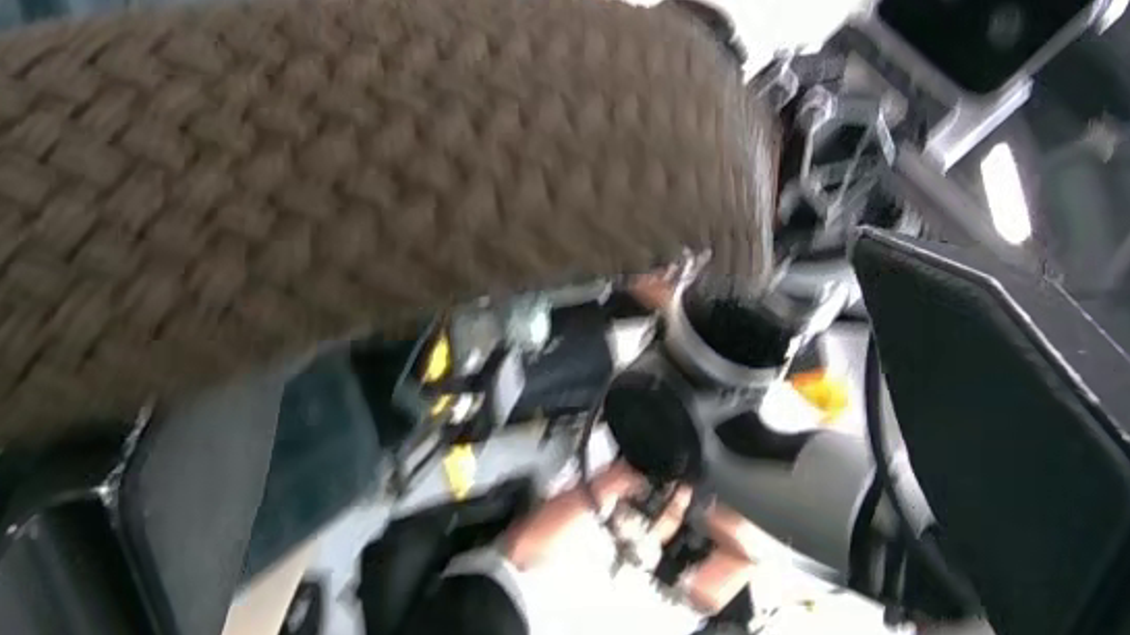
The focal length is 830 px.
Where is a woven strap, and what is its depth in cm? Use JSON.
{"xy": [268, 164], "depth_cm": 6.6}
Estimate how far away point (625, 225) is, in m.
0.07
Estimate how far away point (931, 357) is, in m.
0.08
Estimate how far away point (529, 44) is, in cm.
7.3
